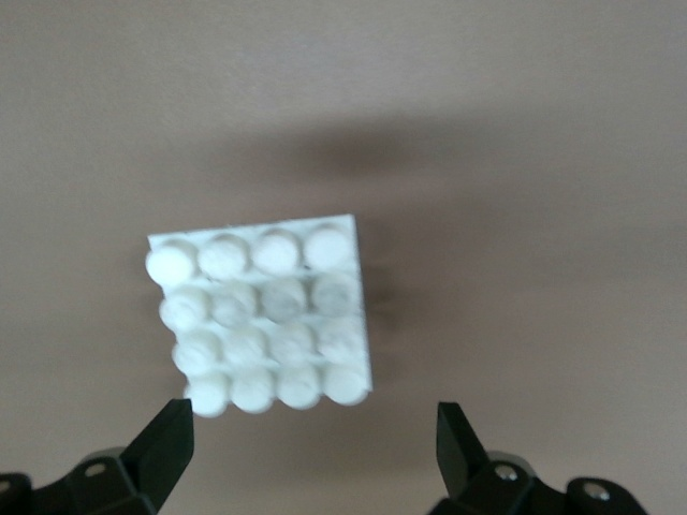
Q: I want to know how far the plate near (264, 317) is from the camera. [inches] A rough figure will do.
A: 10
Q: How far away from the viewer does the surface at (391, 274) sit in inches? A rough figure will do.
A: 11
Q: Report the depth value at the surface at (294, 211). [inches] A rough figure will do.
A: 10
